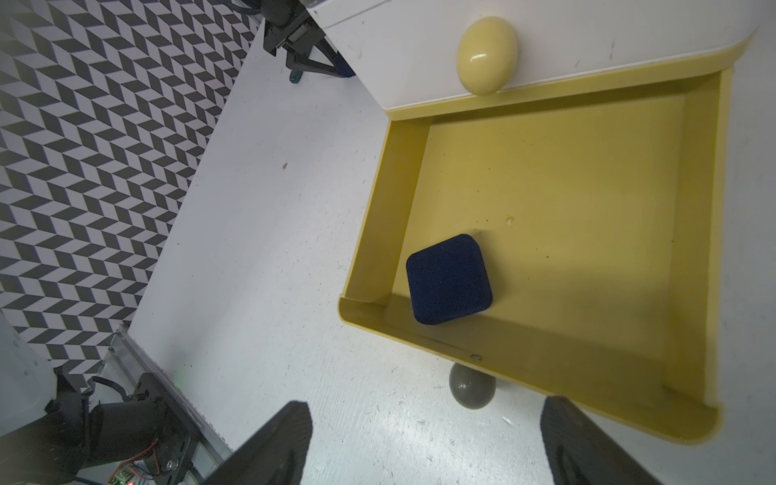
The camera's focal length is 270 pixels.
Which way must you shift to be aligned with the yellow drawer at (566, 176): left or right? Reply in plain English.
Answer: Should be right.
How far forward is the yellow drawer at (566, 176), measured from the fingertips along where the gripper points? A rough figure will do. Reply in plain English.
Answer: Something like 0.14 m.
Which way in the onboard image, up or down, gets the tool pointing at the yellow drawer at (566, 176)? Reply in plain English.
Answer: Up, as the camera sees it.
